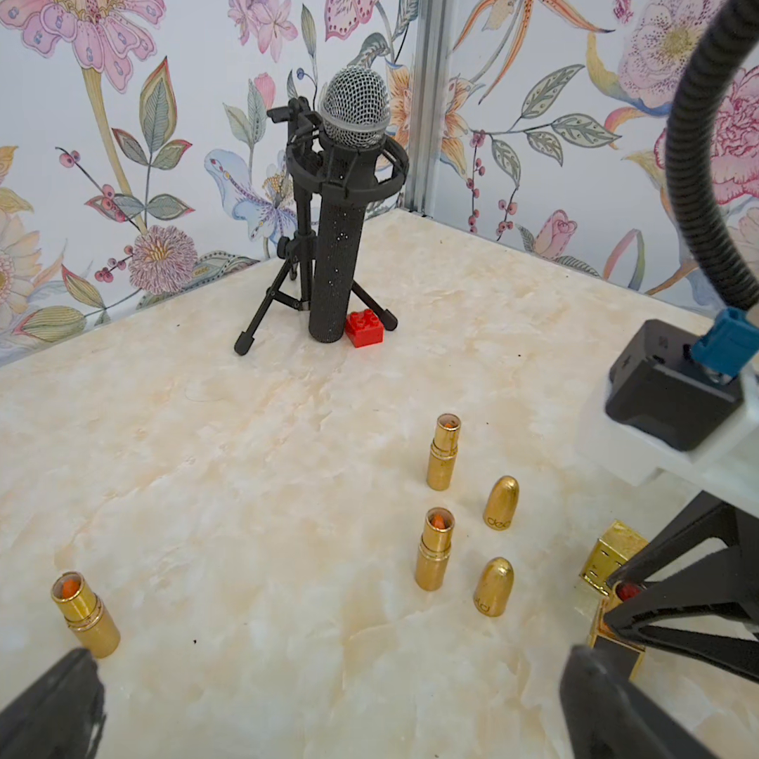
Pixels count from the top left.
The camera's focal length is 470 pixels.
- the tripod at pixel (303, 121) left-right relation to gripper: left
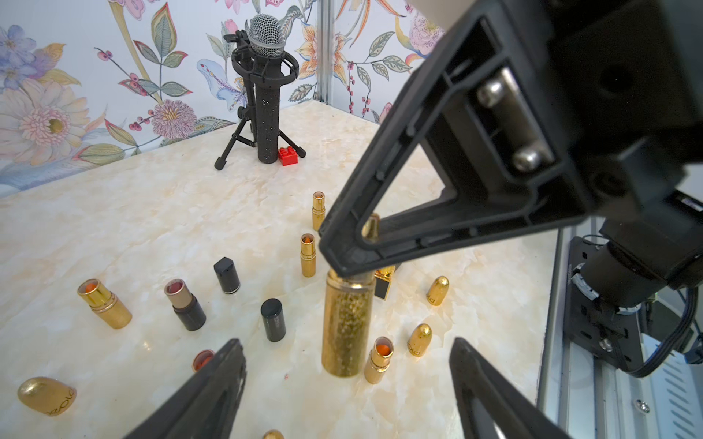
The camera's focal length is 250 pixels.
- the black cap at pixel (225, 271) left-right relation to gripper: left
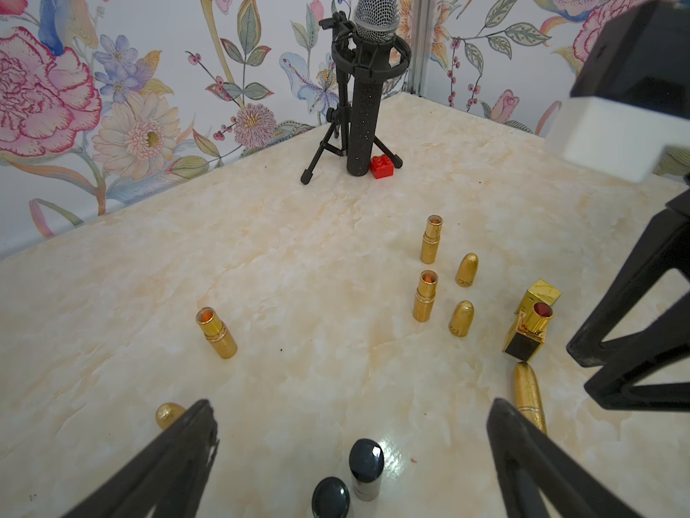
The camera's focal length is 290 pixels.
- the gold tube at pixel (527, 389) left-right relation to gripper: right
